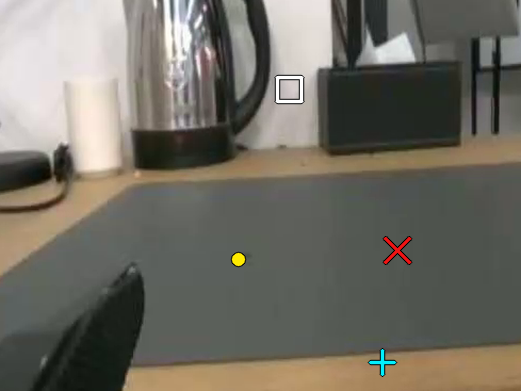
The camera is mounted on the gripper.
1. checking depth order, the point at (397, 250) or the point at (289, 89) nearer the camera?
point at (397, 250)
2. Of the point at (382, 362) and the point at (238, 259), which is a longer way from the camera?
point at (238, 259)
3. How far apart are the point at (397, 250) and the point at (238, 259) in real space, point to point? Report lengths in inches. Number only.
4.2
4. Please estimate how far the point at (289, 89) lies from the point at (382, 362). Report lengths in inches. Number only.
26.5
